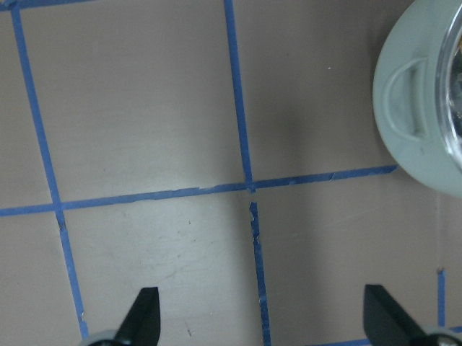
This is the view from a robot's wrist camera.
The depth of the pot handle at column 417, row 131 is 33 cm.
